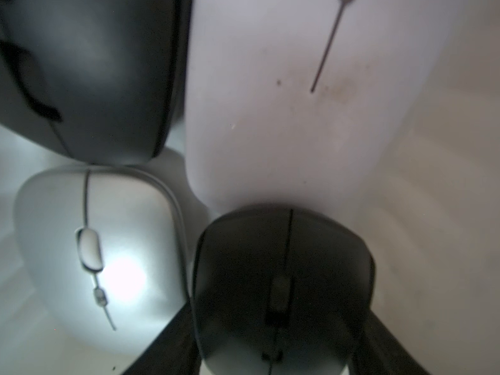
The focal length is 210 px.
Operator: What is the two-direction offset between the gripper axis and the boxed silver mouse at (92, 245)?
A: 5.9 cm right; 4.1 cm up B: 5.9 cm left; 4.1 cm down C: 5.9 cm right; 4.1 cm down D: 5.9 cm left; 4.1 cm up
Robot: D: 5.9 cm left; 4.1 cm up
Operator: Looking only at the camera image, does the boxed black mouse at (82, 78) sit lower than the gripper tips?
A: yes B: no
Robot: B: no
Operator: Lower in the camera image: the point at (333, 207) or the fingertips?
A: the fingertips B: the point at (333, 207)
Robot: A: the fingertips
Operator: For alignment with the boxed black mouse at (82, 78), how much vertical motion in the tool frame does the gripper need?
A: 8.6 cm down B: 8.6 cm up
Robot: B: 8.6 cm up
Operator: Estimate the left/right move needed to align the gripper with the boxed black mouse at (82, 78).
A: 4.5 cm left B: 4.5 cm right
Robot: A: 4.5 cm left
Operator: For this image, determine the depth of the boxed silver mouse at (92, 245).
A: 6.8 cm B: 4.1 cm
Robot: A: 6.8 cm
